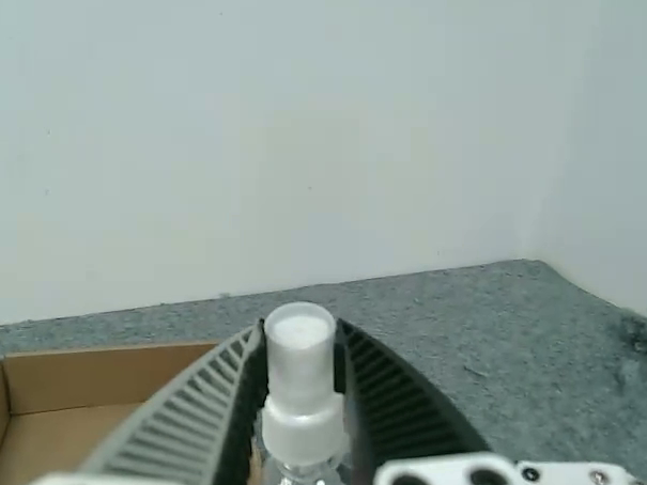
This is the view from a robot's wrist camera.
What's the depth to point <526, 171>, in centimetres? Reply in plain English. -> Point <526, 171> lies at roughly 75.9 cm from the camera.
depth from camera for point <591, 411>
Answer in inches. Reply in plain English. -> Point <591, 411> appears at a camera distance of 19.3 in.
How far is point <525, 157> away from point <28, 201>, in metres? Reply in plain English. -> Point <525, 157> and point <28, 201> sit about 0.666 m from each other.
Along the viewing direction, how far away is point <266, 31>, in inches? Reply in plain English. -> From the viewpoint of this photo, point <266, 31> is 20.3 in away.
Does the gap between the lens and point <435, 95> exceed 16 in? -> yes
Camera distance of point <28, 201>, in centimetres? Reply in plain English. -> Point <28, 201> is at a depth of 48.8 cm.
